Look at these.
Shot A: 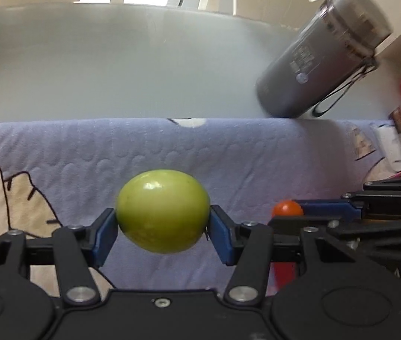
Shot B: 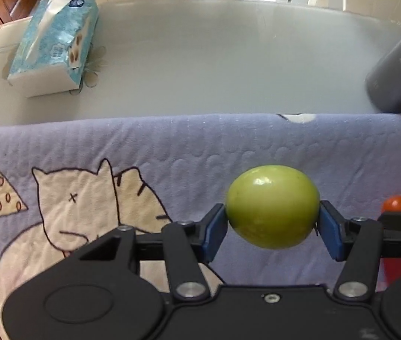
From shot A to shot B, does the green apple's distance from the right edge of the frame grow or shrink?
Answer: shrink
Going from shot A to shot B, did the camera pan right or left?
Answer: left
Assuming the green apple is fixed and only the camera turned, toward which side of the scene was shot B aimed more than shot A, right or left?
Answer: left
